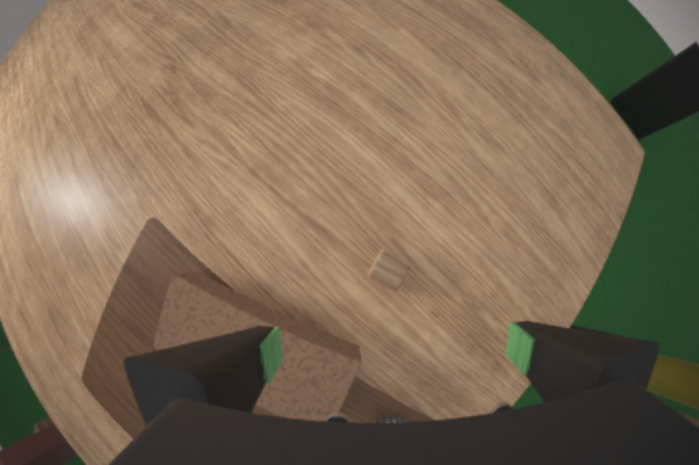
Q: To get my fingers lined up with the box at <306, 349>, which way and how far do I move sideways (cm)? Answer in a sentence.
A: The TCP must translate sideways to align with the box at <306, 349>, by 6.9 cm left.
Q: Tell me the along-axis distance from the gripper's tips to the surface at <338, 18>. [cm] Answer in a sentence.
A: For the fingertips to be even with the surface at <338, 18>, the arm must advance 25.9 cm.
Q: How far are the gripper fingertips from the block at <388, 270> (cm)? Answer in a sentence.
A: The block at <388, 270> is located 16.9 cm from the end effector's fingertips.
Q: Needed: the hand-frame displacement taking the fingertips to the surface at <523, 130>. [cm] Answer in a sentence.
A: Relative to the jaws and in their own frame, the surface at <523, 130> is 19.5 cm right, 16.8 cm up and 24.9 cm forward.
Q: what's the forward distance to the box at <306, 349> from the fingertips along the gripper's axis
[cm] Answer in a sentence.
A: Along where the gripper points, the separation between its tips and the box at <306, 349> is 12.4 cm.
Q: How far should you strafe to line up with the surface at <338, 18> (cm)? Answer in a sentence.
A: Taken left-right from the claw, the surface at <338, 18> is located 5.9 cm left.
